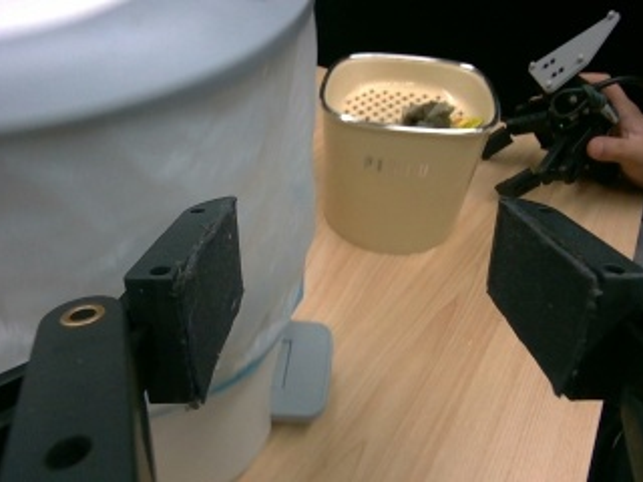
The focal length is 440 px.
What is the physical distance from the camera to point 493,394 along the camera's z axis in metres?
0.302

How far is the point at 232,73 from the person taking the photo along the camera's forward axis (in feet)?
0.348

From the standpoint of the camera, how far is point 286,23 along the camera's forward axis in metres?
0.117

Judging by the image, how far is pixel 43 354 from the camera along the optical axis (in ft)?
0.214

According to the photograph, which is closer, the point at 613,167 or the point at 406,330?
the point at 406,330

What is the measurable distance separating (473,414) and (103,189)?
0.907 ft

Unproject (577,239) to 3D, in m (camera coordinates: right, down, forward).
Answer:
(0.050, 0.000, 0.083)

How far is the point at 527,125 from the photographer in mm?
475

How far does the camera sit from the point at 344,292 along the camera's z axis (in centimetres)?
36.8

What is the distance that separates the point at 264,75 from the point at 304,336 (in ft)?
0.699

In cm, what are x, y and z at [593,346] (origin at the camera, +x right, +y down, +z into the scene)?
(4.8, 1.9, 7.5)

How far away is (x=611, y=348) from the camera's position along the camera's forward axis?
7.5 centimetres

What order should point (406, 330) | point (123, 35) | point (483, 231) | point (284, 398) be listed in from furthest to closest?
1. point (483, 231)
2. point (406, 330)
3. point (284, 398)
4. point (123, 35)

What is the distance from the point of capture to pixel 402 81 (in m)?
0.418

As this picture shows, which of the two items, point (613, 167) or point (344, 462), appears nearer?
point (344, 462)

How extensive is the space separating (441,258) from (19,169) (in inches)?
13.99

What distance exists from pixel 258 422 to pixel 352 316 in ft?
0.428

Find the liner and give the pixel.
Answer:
[93, 231]
